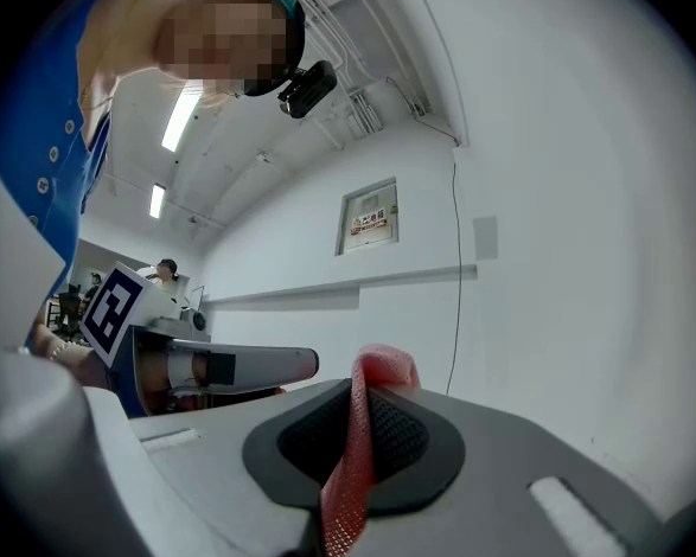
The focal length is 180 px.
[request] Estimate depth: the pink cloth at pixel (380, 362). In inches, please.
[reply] 4.0 inches from the camera.
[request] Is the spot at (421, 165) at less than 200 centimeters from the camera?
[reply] Yes
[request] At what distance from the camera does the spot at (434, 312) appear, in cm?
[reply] Roughly 79.6 centimeters from the viewpoint.
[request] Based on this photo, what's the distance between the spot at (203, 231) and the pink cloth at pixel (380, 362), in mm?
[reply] It comes to 4911 millimeters.
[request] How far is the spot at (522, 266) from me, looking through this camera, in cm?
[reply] It's 42.0 centimeters away.
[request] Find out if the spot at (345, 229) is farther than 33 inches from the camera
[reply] Yes
